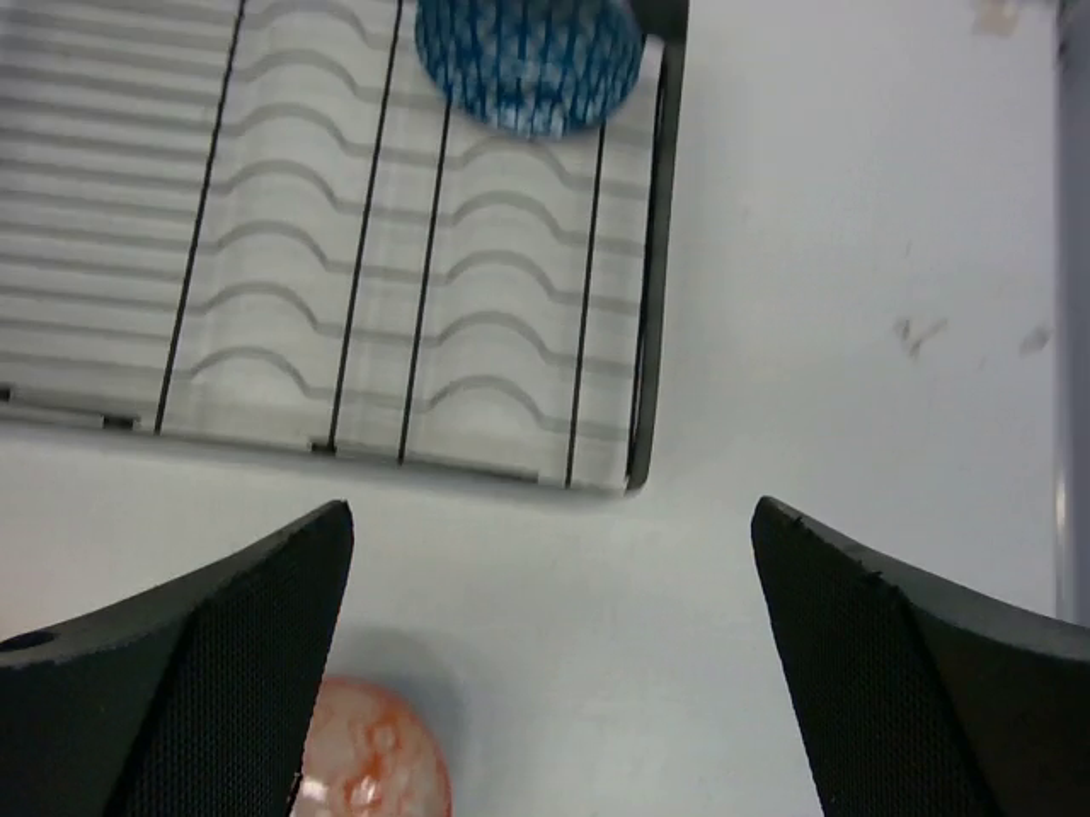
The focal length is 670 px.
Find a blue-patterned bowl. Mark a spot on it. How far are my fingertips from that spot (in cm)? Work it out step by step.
Where the fingertips would meet: at (552, 499), depth ≈ 14.9 cm
Blue-patterned bowl: at (532, 67), depth ≈ 36.6 cm
Forward = object depth - fingertip depth = 36.6 - 14.9 = 21.7 cm
Right of the fingertips ≈ -1.3 cm
Down from the fingertips ≈ -21.2 cm
Total distance = sqrt(forward^2 + right^2 + down^2) = sqrt(21.7^2 + (-1.3)^2 + (-21.2)^2) = 30.4 cm
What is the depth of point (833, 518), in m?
0.39
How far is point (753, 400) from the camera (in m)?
0.40
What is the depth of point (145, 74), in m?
0.38
